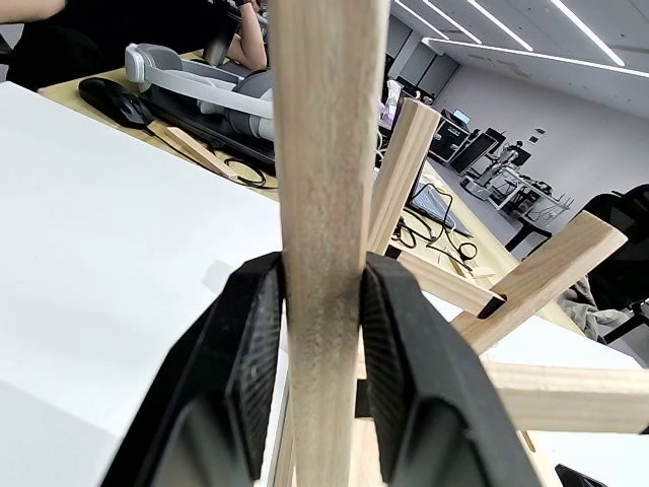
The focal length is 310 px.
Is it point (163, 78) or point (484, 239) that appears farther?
point (484, 239)

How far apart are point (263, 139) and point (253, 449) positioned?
23.20 inches

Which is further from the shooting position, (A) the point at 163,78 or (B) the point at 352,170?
(A) the point at 163,78

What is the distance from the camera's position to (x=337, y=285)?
0.08m

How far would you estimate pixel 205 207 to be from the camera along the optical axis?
1.259 feet

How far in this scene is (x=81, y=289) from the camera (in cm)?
23.5

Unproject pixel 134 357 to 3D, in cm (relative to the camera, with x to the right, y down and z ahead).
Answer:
(-13.3, 7.6, 21.9)

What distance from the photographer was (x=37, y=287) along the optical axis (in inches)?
8.68

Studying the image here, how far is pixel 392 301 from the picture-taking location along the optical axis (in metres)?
0.07

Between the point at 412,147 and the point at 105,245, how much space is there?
26.8cm

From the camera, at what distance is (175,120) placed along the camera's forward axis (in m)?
0.50

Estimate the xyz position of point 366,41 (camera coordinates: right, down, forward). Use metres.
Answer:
(0.009, -0.044, 0.065)

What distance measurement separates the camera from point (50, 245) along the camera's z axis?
248 millimetres

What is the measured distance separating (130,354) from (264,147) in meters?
0.44

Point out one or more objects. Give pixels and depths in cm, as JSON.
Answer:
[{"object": "wooden leg", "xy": [328, 152], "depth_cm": 7.2}]

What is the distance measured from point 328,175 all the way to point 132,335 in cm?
22.6

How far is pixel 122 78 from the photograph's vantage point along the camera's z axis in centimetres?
54.5

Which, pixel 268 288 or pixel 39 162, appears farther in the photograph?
pixel 39 162
